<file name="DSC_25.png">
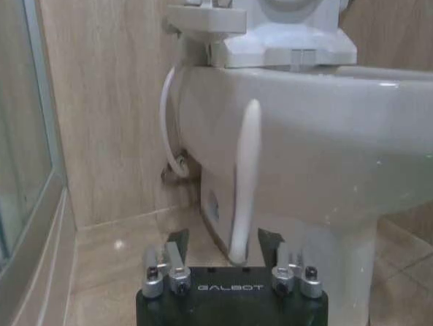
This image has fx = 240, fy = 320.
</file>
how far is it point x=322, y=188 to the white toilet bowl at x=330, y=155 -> 2.2 inches
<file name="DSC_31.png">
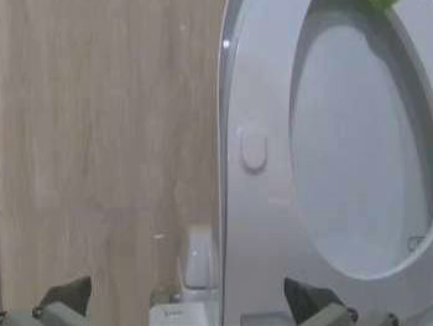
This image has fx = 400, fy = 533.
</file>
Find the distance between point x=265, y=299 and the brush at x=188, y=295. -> 9.3 inches
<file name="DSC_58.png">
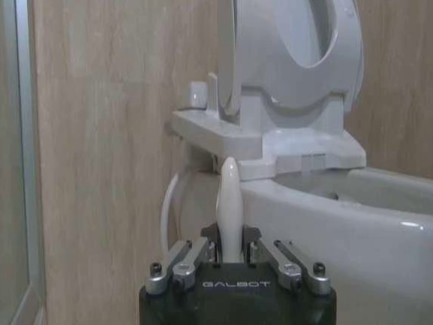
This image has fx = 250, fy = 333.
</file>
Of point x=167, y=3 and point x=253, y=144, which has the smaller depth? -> point x=253, y=144
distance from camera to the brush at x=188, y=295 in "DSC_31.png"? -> 26.4 inches
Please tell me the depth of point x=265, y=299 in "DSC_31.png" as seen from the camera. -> 18.3 inches
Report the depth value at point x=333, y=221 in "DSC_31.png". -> 22.9 inches
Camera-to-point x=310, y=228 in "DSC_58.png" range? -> 13.4 inches
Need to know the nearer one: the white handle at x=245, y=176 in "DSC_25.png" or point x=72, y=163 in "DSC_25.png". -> the white handle at x=245, y=176 in "DSC_25.png"
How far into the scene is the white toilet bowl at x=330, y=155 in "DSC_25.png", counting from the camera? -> 14.0 inches
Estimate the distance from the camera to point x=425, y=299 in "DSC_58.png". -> 10.6 inches
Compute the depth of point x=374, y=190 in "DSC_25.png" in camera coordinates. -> 13.8 inches
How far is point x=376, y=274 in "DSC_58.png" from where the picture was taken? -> 11.4 inches
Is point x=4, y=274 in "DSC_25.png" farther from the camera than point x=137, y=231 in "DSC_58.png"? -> no
